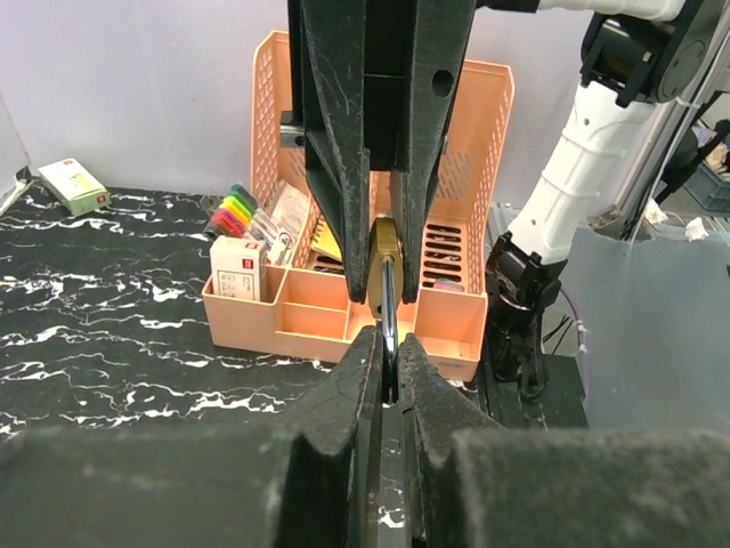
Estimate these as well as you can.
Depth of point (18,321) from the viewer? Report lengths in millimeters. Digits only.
629
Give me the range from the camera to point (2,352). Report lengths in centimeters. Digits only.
59.5
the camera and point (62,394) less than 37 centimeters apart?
No
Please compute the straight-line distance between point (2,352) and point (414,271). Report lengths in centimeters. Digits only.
60.8
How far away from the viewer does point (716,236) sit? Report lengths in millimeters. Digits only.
877
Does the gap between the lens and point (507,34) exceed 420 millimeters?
Yes
